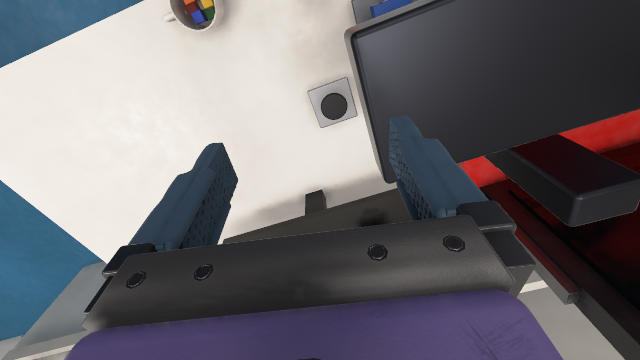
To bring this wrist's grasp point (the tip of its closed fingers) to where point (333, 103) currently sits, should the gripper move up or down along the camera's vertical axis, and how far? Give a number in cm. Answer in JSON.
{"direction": "up", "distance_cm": 17.9}

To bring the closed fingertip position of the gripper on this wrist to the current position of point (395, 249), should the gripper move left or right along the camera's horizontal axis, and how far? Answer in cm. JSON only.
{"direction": "right", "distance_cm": 2.5}

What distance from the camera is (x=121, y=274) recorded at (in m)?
0.067

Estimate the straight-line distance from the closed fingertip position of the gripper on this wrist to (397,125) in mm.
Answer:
52

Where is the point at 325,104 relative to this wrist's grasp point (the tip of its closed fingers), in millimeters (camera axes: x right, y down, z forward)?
(21, -176, 504)

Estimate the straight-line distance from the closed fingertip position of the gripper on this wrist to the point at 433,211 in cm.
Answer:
8.5

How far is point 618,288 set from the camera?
0.427m

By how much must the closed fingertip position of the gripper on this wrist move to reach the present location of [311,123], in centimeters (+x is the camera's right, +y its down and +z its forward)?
(-1.7, -14.2, 56.8)

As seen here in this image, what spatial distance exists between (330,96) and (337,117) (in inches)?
2.30

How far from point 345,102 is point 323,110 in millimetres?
60

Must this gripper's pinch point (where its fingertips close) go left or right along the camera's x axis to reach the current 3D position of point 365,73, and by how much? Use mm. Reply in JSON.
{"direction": "right", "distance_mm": 44}

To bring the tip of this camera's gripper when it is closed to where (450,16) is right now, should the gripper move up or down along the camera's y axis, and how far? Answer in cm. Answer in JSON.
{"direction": "up", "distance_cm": 10.3}

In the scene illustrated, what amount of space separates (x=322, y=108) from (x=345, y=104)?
6.0cm

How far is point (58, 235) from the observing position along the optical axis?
190.7 centimetres

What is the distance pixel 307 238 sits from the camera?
0.221 feet

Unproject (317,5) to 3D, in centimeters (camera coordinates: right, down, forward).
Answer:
(-0.6, -38.8, 56.9)

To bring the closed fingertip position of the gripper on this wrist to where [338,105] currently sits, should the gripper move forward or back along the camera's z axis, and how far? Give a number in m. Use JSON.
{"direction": "forward", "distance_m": 0.507}

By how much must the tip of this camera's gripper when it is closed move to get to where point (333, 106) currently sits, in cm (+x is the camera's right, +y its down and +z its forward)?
(4.2, -17.2, 50.8)

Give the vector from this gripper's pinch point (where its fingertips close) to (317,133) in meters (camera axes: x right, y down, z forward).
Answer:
(0.000, -0.117, 0.586)

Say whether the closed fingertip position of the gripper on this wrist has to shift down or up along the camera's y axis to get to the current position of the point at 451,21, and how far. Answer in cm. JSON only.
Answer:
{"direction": "up", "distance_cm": 10.0}
